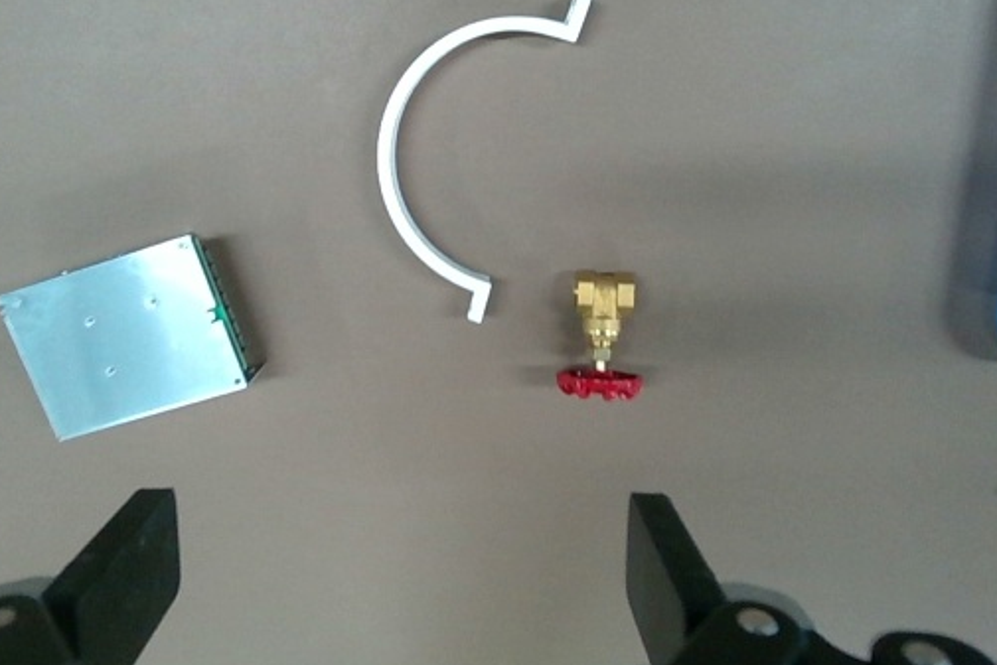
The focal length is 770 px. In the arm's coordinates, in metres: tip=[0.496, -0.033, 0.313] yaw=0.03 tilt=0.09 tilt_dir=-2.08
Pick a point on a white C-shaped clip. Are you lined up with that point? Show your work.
White C-shaped clip: at (476, 285)
Spot straight below the gripper: (456, 267)
Offset right in the image ≈ 0.012 m
Offset up in the image ≈ -0.010 m
Image right, in the arm's axes = (cos(yaw), sin(yaw)) = (cos(0.03), sin(0.03)) = (1.000, 0.030)
Image up, in the arm's axes = (-sin(yaw), cos(yaw)) = (-0.030, 1.000)
Move = offset right × image right + offset up × image up = 0.012 × (1.000, 0.030) + (-0.010) × (-0.030, 1.000) = (0.012, -0.010) m
New position = tip + move = (0.496, -0.033) + (0.012, -0.010) = (0.508, -0.043) m
Length of the move = √(0.012² + (-0.010)²) = 0.016 m
Lined up (within 0.02 m)? 0.016 < 0.02, so yes
